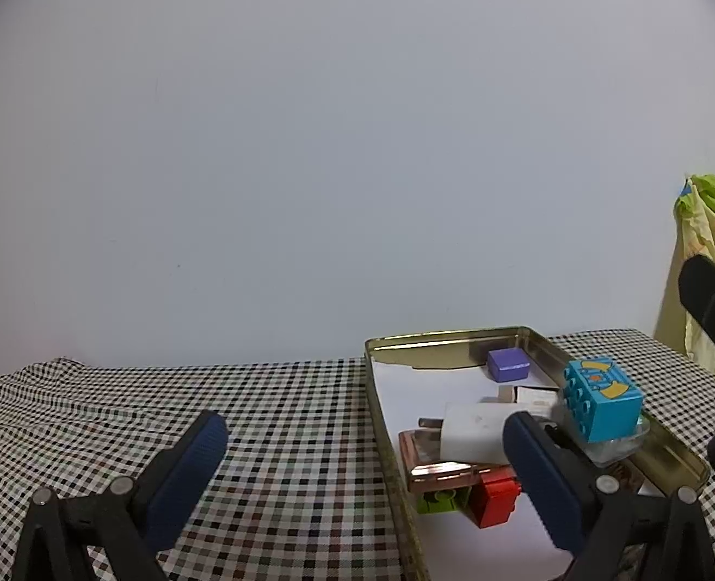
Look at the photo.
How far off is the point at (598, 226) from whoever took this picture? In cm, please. around 43.6 centimetres
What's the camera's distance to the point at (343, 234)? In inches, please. around 17.3 inches
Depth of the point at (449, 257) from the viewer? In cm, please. around 44.9 centimetres
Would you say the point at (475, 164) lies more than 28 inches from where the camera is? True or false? false
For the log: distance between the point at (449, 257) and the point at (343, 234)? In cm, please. around 14.9 centimetres
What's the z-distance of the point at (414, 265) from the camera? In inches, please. around 17.8 inches
